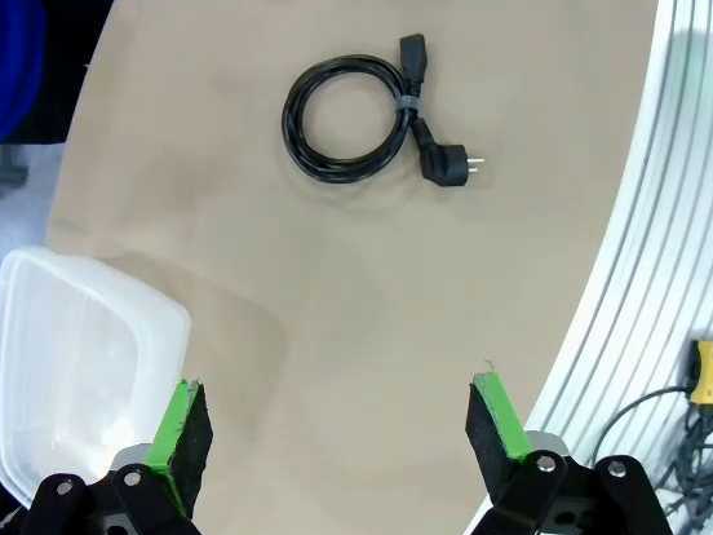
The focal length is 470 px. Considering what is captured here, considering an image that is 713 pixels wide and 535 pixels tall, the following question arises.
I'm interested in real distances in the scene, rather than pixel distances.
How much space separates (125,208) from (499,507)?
0.502 metres

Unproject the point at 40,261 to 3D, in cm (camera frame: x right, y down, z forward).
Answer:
(-30.2, -0.6, 37.7)

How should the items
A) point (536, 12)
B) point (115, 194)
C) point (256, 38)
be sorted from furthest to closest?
point (115, 194)
point (256, 38)
point (536, 12)

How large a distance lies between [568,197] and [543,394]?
11.35 inches

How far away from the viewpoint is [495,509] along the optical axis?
3.23 inches

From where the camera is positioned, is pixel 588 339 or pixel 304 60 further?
pixel 588 339

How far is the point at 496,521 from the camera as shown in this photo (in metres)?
0.078

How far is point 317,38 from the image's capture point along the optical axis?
0.421 metres

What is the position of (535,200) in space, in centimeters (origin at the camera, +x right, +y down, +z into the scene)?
(16.3, -6.0, 40.3)

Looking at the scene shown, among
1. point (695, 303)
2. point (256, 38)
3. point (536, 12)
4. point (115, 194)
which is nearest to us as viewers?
point (536, 12)

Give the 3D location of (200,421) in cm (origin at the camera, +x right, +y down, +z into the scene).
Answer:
(-4.5, 4.5, 12.7)

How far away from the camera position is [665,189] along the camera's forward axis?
0.507 meters

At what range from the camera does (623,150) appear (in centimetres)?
38.1

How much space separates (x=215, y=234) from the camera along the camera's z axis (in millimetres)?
461

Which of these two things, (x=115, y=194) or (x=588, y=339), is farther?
(x=588, y=339)

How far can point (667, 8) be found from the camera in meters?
0.473

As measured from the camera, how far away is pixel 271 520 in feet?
1.603

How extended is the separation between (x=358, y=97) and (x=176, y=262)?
25.4 centimetres

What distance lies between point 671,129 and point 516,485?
60.0cm

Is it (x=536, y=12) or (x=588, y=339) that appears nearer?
(x=536, y=12)

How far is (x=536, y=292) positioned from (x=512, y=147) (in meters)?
0.134

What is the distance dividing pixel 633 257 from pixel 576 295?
0.194m

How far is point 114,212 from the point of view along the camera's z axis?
0.482m
